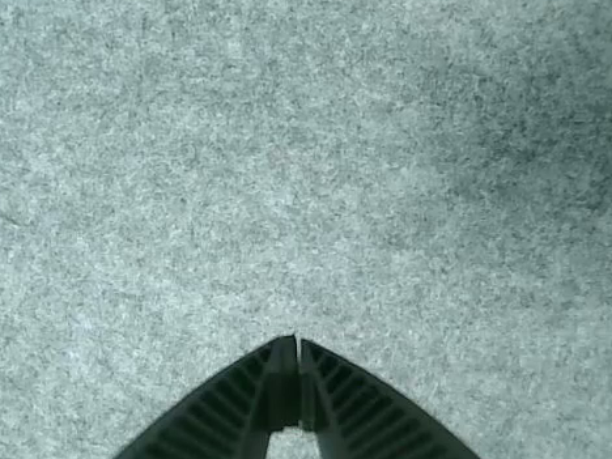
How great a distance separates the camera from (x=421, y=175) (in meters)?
0.21

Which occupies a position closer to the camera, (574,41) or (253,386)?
(253,386)

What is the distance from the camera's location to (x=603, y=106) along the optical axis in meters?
0.20

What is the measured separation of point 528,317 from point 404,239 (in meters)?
0.05

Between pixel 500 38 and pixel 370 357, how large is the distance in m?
0.12

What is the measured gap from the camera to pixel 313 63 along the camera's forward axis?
212mm

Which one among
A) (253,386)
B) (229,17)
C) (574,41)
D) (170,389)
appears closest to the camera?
(253,386)

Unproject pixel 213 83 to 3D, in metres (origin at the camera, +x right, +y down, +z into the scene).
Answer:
(-0.033, -0.053, 0.220)

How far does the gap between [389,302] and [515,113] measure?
8.0 centimetres

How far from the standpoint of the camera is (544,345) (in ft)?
0.69

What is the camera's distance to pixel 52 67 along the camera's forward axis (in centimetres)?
23.1

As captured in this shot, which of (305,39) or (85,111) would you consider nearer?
(305,39)

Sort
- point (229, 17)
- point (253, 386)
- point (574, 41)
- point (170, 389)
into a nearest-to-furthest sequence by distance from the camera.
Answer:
point (253, 386) → point (574, 41) → point (229, 17) → point (170, 389)

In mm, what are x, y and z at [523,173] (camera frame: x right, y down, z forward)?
(75, -19, 203)

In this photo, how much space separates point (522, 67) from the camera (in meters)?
0.20

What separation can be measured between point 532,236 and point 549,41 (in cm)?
6.5

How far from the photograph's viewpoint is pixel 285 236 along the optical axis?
22.3 cm

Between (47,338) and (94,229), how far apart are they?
0.05 meters

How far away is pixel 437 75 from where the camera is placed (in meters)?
0.20

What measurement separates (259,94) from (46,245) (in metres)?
0.11

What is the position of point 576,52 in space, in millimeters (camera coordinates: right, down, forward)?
(89, -58, 194)

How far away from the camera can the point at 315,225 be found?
22.0cm

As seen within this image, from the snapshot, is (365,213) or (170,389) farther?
(170,389)
